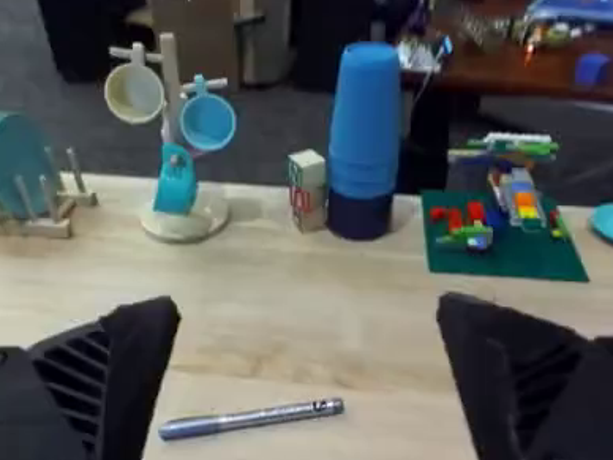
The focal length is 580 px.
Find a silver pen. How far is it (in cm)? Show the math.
Pixel: (182, 427)
Endpoints: (158, 431), (343, 405)
Size in the image = √((343 − 158)² + (431 − 405)²) = 187 px
Real size ≈ 14.1 cm
Depth = focal length × real size / size in the image = 580 × 14.1 / 187 = 43.7 cm
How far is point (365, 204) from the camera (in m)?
0.609
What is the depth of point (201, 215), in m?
0.656
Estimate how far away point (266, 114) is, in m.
3.021
